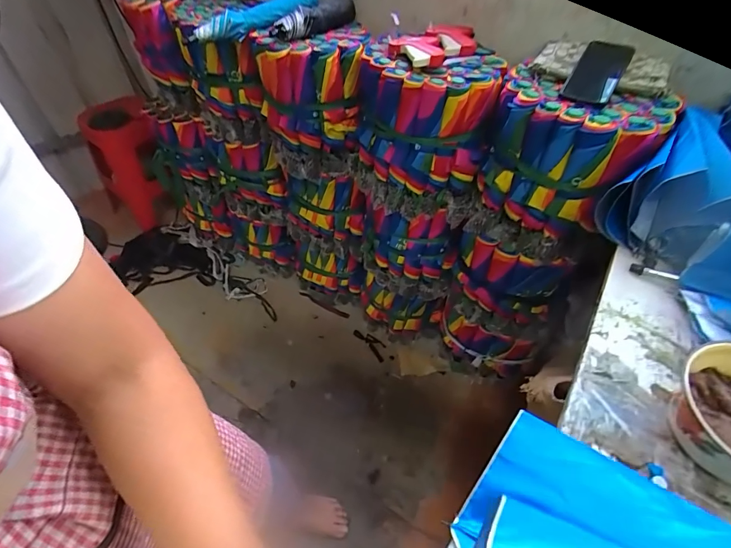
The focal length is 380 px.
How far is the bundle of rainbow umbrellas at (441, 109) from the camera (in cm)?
79.9
